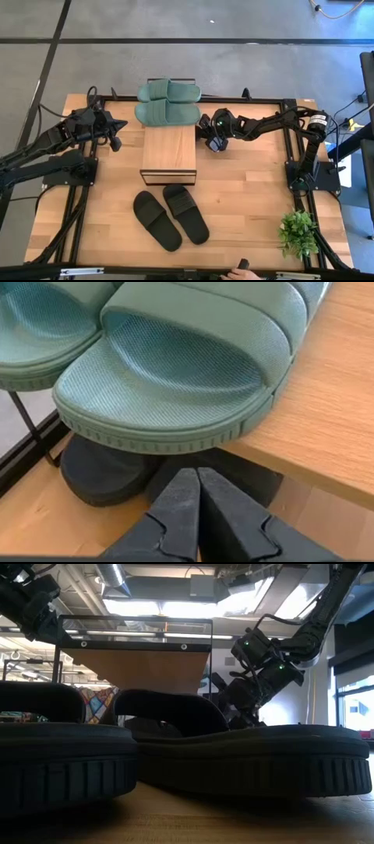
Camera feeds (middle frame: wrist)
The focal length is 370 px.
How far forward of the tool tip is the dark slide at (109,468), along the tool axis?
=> 0.195 meters.
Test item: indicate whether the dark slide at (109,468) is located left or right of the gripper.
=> Left.
